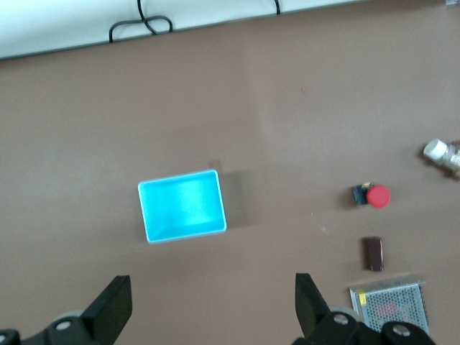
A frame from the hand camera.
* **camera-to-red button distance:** 47.0 cm
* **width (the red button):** 4.0 cm
